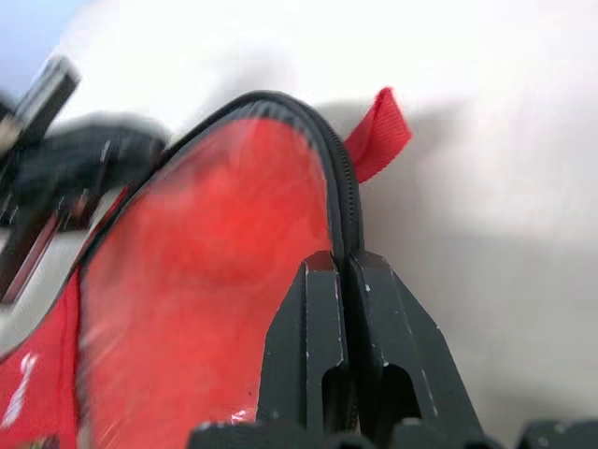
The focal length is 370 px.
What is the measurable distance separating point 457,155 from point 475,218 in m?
0.026

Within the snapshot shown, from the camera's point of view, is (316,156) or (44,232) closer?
(316,156)

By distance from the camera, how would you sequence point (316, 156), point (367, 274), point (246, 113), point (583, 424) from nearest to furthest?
point (583, 424)
point (367, 274)
point (316, 156)
point (246, 113)

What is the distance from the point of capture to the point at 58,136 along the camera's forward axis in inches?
6.08

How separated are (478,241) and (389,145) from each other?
0.043 metres

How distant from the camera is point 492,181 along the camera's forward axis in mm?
124

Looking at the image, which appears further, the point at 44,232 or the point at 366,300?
the point at 44,232

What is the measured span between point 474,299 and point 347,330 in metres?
0.058

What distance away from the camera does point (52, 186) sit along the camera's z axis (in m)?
0.159

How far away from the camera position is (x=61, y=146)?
151 mm

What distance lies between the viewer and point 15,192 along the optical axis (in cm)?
16.2

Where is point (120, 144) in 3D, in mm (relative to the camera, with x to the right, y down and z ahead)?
(-67, -31, 144)

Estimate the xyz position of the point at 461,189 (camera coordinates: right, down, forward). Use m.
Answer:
(0.059, -0.012, 0.128)

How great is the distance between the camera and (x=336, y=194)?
0.316 ft

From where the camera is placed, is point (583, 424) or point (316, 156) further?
point (316, 156)

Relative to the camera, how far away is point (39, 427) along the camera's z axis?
18.1 centimetres

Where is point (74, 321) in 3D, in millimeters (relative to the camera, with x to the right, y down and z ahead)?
(-119, 53, 199)

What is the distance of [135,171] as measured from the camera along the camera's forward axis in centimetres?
15.3

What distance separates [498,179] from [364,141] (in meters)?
0.047

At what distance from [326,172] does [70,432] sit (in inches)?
6.64

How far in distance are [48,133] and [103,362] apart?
0.108 meters

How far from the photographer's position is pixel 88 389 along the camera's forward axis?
0.563 feet

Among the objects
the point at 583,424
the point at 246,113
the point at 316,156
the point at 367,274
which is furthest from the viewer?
the point at 246,113
